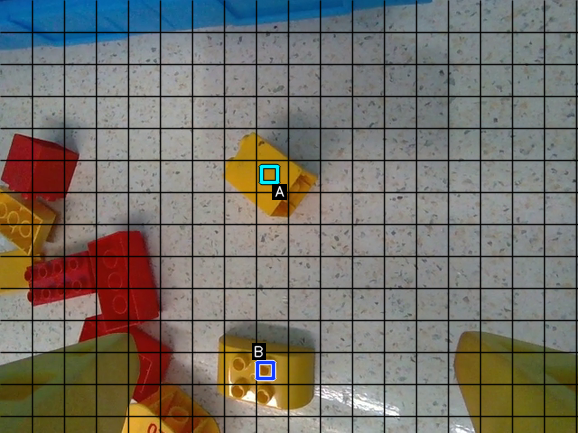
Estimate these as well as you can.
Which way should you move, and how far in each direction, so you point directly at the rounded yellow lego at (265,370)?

1.6 cm left / 9.7 cm down

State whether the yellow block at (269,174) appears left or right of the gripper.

left

